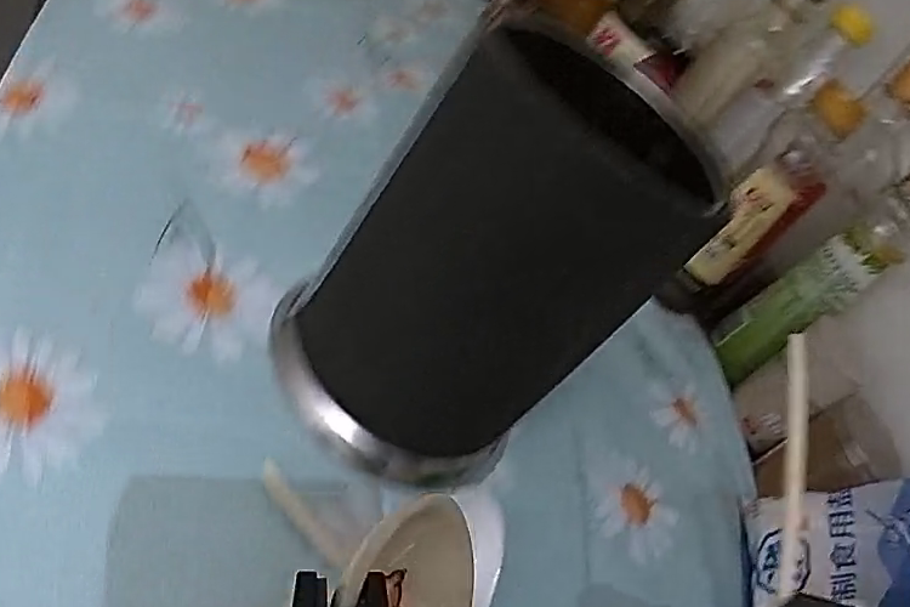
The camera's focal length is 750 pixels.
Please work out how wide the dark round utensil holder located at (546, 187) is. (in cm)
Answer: 9.5 centimeters
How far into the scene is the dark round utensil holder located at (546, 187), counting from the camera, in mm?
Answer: 203 millimeters
